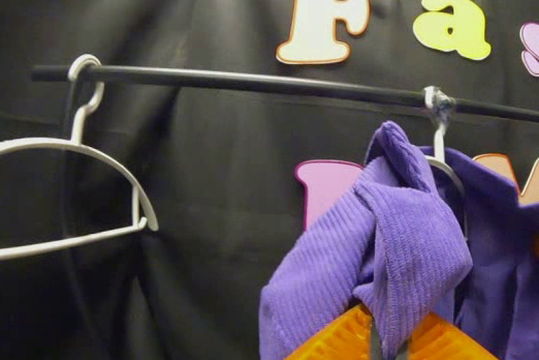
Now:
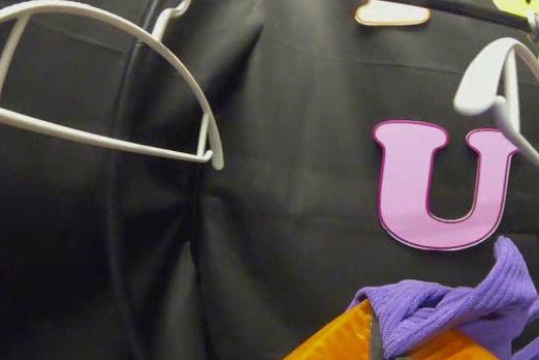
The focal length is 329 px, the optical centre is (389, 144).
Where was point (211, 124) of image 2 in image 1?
[141, 195]
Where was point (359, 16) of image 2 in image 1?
[280, 54]
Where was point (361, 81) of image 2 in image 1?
[282, 121]
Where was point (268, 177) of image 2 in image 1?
[201, 218]
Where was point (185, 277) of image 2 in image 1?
[139, 308]
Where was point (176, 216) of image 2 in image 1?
[122, 259]
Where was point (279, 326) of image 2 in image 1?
[228, 351]
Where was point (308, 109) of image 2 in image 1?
[231, 151]
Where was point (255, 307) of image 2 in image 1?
[205, 335]
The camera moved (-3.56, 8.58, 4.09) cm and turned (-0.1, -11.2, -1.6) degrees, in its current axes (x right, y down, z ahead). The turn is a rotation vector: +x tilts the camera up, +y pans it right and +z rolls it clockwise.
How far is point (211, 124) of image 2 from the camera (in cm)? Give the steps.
Match in image 1: (141, 195)
Lens distortion: too large to triangulate
Estimated depth ≈ 34.5 cm
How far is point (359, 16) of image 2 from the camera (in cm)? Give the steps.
Match in image 1: (280, 54)
Lens distortion: too large to triangulate
Estimated depth ≈ 67.4 cm
